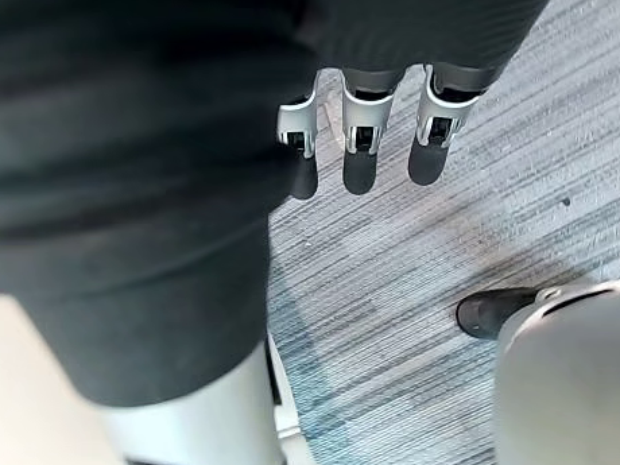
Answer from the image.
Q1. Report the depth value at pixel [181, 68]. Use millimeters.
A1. Its depth is about 44mm.

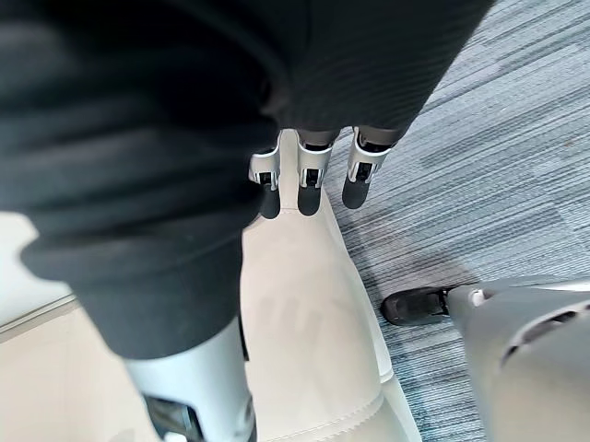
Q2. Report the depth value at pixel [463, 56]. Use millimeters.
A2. Its depth is about 614mm.

